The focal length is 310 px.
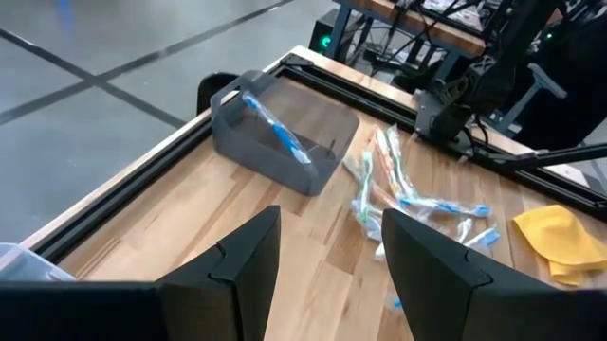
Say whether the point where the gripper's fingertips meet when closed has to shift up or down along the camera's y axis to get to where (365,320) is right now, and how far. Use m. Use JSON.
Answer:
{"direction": "down", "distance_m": 0.144}

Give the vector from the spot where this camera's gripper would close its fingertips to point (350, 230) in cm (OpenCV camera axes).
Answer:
(5.2, 6.0, 31.3)

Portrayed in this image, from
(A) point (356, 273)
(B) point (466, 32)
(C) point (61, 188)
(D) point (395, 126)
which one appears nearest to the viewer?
(A) point (356, 273)

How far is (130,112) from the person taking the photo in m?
1.753

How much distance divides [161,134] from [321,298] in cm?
161.5

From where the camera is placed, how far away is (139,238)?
0.334 meters

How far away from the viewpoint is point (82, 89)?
1781 mm

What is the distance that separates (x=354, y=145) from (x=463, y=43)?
1.240m

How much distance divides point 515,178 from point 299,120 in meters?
0.463

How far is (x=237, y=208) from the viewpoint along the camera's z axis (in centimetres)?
39.8

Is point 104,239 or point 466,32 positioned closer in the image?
point 104,239

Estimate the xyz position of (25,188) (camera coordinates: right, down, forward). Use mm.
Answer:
(-1163, 62, 1262)

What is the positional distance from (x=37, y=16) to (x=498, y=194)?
3.038 m

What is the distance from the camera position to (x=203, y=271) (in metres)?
0.063

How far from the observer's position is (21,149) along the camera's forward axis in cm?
138.6

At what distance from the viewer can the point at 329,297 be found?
13.62 inches

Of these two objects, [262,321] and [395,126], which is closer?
[262,321]

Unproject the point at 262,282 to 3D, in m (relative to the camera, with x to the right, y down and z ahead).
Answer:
(-0.011, 0.028, 0.078)

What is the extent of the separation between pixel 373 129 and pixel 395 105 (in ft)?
0.357

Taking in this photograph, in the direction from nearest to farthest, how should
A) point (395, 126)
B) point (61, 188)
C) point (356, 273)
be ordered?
point (356, 273) < point (395, 126) < point (61, 188)

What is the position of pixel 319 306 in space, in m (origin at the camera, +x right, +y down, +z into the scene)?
(0.015, 0.146, 0.336)

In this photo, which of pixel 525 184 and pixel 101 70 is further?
pixel 101 70

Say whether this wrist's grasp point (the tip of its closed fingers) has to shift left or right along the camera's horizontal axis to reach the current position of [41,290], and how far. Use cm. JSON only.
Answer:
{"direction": "left", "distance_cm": 4.0}

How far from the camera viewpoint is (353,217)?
0.441 meters

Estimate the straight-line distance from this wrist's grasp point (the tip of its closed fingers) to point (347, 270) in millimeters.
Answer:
289

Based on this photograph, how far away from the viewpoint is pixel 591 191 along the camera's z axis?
2.116 feet

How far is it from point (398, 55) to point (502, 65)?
258.9 cm
